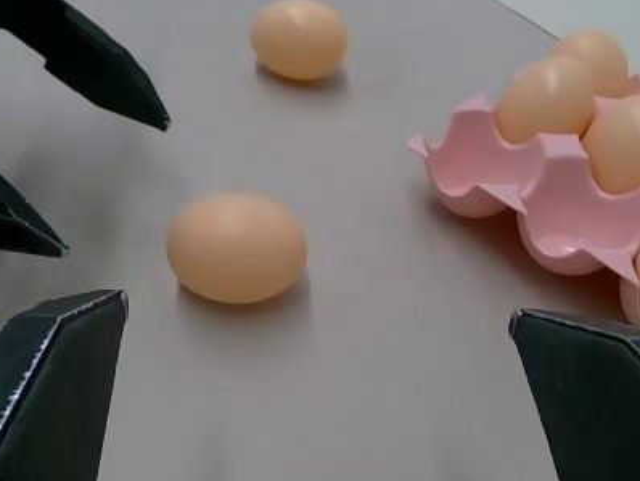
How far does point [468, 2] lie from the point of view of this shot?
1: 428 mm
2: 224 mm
1
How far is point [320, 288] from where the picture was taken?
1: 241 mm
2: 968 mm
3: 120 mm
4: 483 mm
1
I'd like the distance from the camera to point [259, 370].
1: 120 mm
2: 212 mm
2
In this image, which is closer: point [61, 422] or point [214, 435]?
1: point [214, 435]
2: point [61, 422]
2
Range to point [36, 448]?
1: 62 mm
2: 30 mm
1
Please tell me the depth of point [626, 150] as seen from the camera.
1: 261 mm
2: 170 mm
1
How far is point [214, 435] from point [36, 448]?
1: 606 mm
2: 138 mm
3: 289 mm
2
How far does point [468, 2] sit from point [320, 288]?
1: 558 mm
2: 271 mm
2
